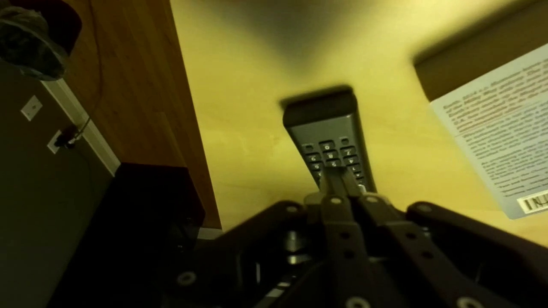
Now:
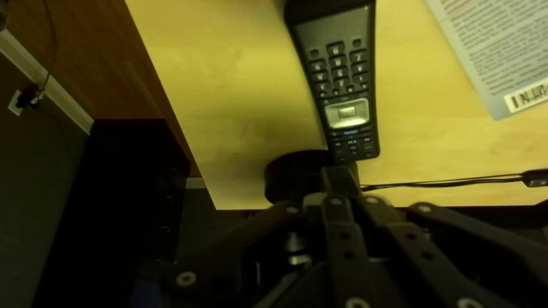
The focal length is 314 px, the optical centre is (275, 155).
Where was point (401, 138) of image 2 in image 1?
hidden
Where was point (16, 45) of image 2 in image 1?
[67, 91]
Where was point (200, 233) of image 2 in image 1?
hidden
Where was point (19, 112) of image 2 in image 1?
[56, 151]
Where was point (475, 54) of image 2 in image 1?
[487, 163]
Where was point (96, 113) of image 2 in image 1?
[124, 156]
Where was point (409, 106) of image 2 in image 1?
[427, 194]
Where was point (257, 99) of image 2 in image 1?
[286, 176]
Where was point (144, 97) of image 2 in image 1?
[171, 145]
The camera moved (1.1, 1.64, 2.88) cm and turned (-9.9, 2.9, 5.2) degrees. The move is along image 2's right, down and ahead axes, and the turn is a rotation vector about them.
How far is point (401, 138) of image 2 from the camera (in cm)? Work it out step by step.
Match in image 1: hidden, so can't triangulate
Depth ≈ 33.3 cm
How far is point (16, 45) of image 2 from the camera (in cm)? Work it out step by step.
Match in image 1: (67, 91)
Lens distortion: small
Corrected for the turn = (67, 91) rotated by (9.9, -2.9, -5.2) degrees = (24, 50)
Disparity in x = 24 - 16 = 8 px, too small to triangulate
Depth ≈ 150.7 cm
